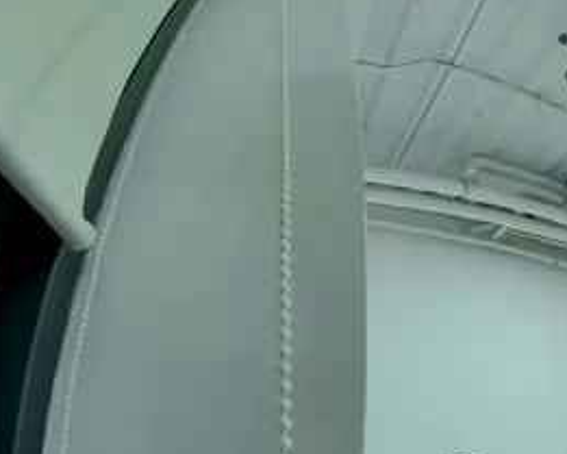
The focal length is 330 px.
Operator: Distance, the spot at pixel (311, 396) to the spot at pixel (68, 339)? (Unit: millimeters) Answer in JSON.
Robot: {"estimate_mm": 186}
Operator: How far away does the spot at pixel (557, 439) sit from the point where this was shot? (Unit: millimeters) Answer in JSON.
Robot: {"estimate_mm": 1411}
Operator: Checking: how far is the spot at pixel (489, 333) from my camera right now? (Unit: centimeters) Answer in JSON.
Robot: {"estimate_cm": 176.1}
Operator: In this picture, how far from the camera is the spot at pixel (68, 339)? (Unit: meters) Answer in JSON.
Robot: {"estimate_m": 0.206}
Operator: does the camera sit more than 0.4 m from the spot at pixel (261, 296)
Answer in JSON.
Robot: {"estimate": false}
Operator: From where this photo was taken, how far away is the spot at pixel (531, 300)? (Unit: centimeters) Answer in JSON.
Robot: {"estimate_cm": 190.6}
